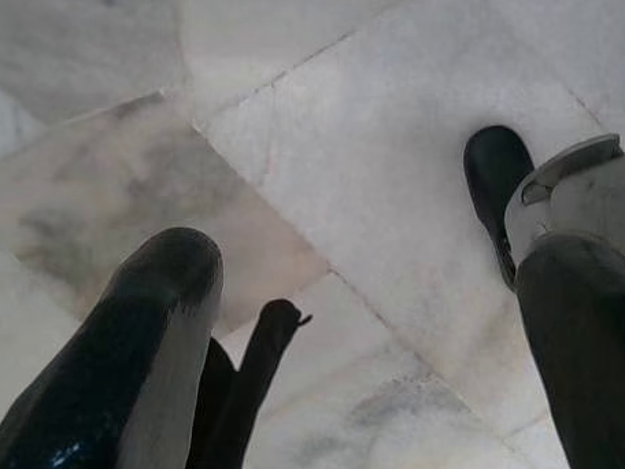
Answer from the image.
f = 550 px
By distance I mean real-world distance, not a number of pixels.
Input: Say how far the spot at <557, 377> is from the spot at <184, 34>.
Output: 59.3cm
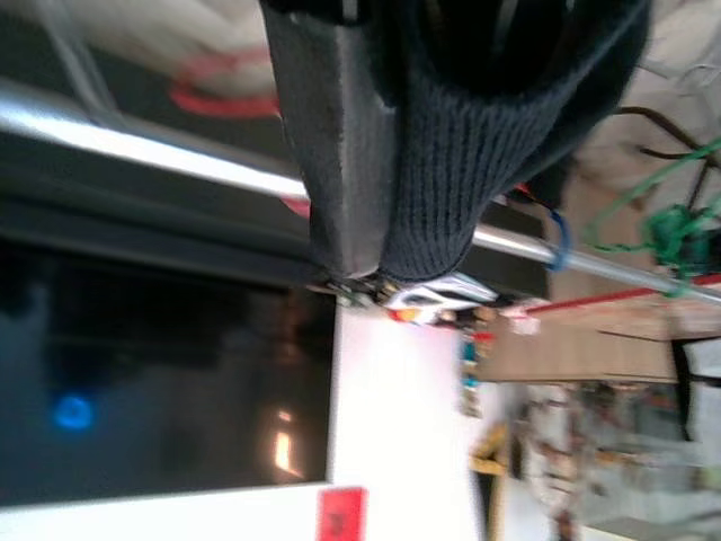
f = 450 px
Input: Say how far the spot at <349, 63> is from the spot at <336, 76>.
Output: 0.3cm
